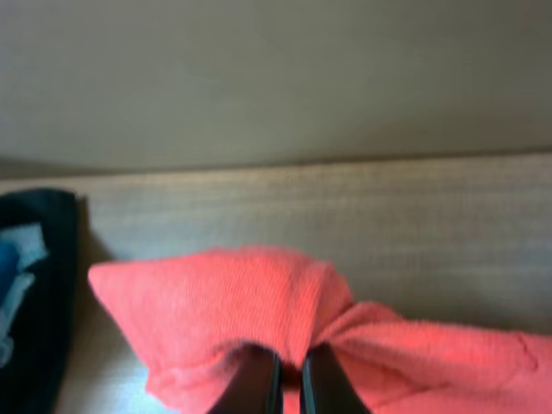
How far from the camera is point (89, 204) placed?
1.184 ft

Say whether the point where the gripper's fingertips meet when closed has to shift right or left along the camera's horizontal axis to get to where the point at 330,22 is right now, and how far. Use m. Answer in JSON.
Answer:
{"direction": "right", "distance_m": 0.024}

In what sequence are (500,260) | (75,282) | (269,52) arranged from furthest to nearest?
(75,282)
(500,260)
(269,52)

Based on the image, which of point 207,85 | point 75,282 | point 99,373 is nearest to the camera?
point 207,85

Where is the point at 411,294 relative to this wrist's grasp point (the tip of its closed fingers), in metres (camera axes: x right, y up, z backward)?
(0.102, -0.035, -0.191)

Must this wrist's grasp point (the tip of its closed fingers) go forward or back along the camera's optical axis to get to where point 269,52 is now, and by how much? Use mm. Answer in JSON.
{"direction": "forward", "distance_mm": 112}

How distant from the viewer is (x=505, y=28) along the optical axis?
0.611 feet

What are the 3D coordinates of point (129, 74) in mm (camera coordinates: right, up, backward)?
(-87, 79, -226)

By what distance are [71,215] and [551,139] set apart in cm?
41.7

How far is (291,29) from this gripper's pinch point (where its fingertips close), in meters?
0.158

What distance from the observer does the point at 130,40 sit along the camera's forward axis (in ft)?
0.658

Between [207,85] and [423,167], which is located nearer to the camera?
[207,85]

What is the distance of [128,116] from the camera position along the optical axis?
270 mm

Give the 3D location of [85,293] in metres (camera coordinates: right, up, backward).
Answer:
(-0.165, -0.075, -0.331)

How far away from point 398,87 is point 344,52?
50 millimetres

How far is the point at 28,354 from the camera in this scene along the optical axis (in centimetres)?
28.9

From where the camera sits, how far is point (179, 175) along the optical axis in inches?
13.98

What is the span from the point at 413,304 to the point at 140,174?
27.0cm

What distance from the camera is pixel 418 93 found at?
0.239 meters

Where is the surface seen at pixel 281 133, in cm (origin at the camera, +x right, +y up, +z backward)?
(0.4, 5.7, -29.0)

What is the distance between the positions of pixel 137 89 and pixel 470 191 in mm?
267

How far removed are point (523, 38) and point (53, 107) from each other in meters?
0.293

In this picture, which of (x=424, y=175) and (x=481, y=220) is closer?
(x=481, y=220)

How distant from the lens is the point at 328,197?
0.324 meters

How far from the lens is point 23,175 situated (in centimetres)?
37.0

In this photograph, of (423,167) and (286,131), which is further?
(423,167)

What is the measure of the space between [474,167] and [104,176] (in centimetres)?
34.1
